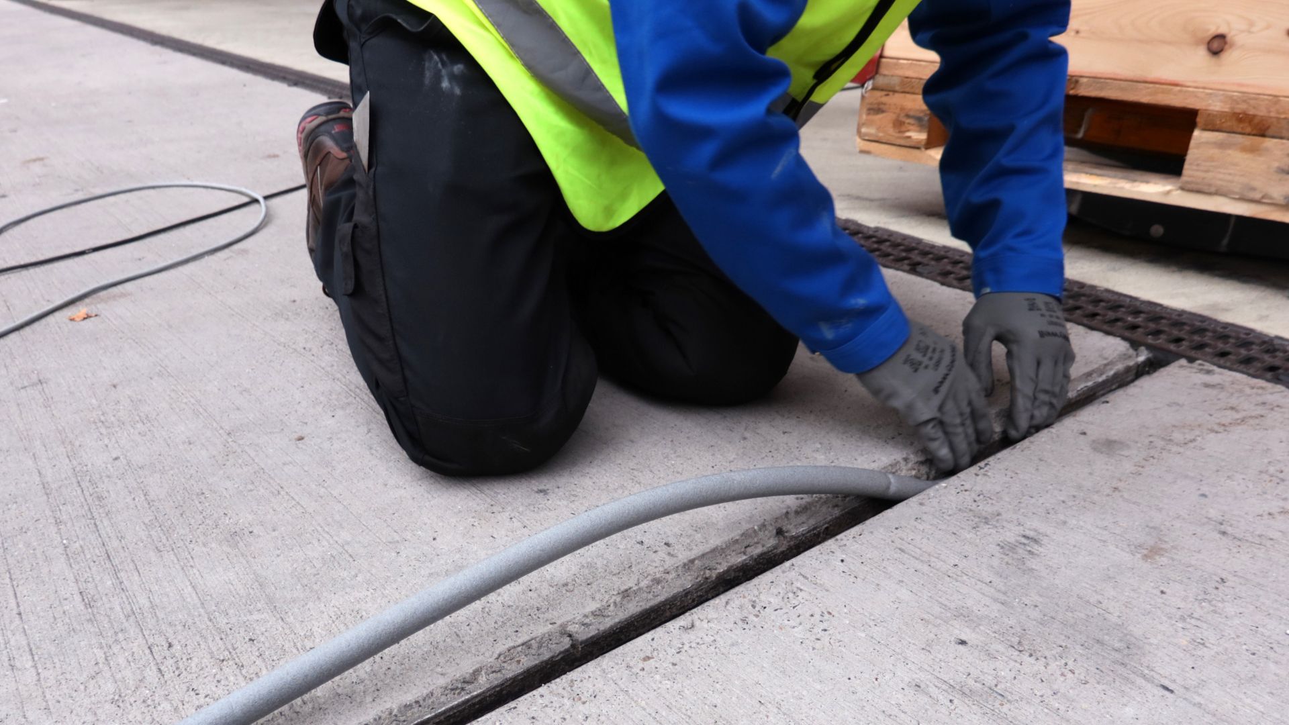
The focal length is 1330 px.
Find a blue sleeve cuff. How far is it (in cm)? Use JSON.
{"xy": [871, 344], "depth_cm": 130.2}
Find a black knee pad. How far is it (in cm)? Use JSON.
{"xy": [483, 438], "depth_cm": 136.9}
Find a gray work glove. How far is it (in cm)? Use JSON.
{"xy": [934, 397], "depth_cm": 134.6}
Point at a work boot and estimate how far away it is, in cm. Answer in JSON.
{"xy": [323, 158], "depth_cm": 173.3}
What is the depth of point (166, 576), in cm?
125.2
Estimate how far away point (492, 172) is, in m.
1.349
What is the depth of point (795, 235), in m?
1.223
